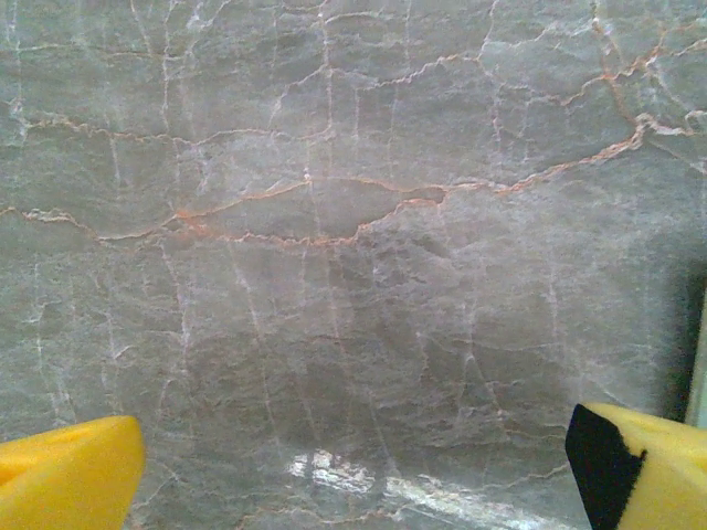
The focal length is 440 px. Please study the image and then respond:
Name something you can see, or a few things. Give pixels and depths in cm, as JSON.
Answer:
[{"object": "card holder", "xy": [698, 366], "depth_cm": 11.1}]

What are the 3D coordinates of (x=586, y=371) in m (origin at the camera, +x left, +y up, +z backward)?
(-0.063, -0.028, -0.114)

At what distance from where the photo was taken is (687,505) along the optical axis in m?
0.062

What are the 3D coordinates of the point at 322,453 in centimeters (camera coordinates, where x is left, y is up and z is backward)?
(0.7, -5.1, -11.9)

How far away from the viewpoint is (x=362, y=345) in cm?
11.8

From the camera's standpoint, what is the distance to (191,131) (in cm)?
12.1

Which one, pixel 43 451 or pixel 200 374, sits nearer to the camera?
pixel 43 451

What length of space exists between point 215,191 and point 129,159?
27 mm

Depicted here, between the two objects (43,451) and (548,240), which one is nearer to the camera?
(43,451)

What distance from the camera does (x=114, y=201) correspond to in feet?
0.403

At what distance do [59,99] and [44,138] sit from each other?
12 millimetres

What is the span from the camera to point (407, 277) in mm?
117

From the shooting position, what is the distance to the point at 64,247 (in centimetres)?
12.4

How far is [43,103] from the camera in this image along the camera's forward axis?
12.4 centimetres

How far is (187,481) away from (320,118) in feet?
0.355

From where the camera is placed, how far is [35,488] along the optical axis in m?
0.065

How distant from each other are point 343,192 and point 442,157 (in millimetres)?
28
